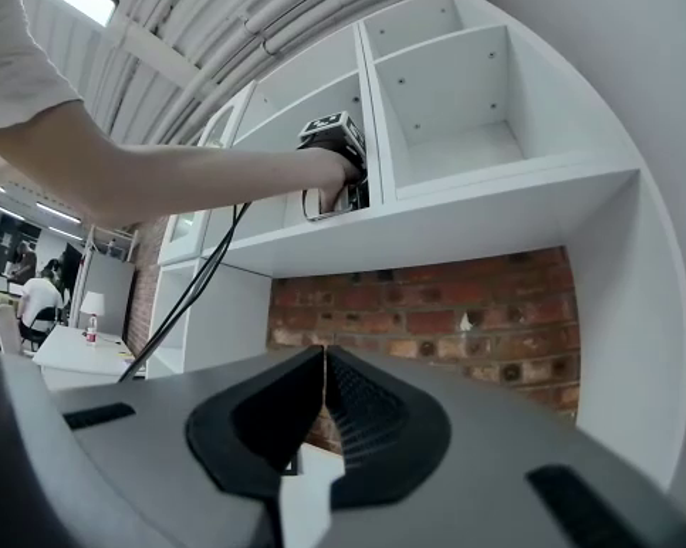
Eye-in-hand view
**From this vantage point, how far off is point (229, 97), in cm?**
105.6 cm

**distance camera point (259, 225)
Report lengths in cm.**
55.8 cm

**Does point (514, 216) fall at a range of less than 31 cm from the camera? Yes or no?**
yes

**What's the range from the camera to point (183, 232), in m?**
0.484 m

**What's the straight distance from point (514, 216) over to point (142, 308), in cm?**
243.1 cm

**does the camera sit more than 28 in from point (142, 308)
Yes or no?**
yes

